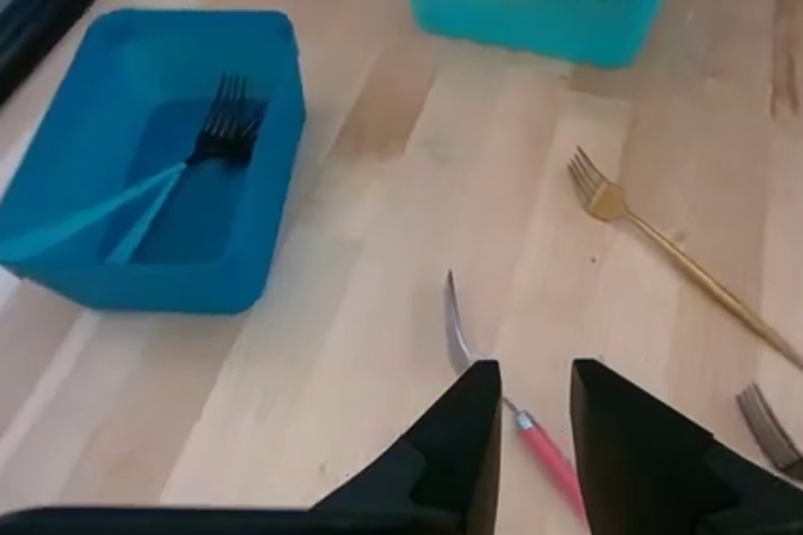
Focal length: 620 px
gripper advance needed to reach the gold fork (centimeters): 25.2
the blue bin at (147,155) forward distance from tips along the gripper's pointing direction (centimeters): 31.4
lateral correction for the blue bin: left
distance, fingertips to the red-handled utensil (centimeters): 20.4
the gold fork left/right of gripper: right
